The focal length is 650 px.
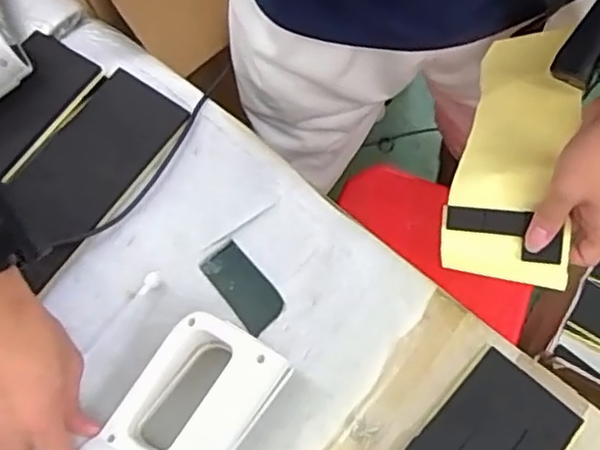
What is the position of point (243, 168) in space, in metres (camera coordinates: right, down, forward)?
(-0.054, -0.055, 0.629)

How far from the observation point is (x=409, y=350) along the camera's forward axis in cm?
56.3

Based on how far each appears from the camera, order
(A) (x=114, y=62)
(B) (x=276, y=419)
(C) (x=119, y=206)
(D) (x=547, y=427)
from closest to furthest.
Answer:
1. (B) (x=276, y=419)
2. (C) (x=119, y=206)
3. (A) (x=114, y=62)
4. (D) (x=547, y=427)

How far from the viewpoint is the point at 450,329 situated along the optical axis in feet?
1.861

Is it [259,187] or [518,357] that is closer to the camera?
[518,357]

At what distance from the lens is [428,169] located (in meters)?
1.102

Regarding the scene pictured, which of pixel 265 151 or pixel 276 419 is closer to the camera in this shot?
pixel 276 419

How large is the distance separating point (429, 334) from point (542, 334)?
36.7 cm

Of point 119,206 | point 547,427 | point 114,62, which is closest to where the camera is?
point 119,206

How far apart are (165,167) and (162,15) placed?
186mm

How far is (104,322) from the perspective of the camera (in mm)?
585

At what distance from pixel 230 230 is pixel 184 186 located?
0.062 meters

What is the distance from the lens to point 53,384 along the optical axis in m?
0.447

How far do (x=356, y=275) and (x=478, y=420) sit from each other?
0.416m

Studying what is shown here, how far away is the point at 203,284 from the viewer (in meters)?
0.603

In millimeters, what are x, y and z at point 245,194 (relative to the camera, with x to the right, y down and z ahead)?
(-51, -29, 622)

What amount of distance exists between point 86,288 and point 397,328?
0.280 metres

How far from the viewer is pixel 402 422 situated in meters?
0.541

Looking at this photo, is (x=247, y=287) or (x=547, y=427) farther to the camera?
(x=547, y=427)

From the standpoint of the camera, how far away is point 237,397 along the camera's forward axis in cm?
48.9

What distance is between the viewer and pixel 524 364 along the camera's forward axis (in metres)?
0.558

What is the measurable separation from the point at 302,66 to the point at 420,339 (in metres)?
0.270

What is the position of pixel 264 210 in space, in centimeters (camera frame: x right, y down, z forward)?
(-3.4, -1.4, 61.8)
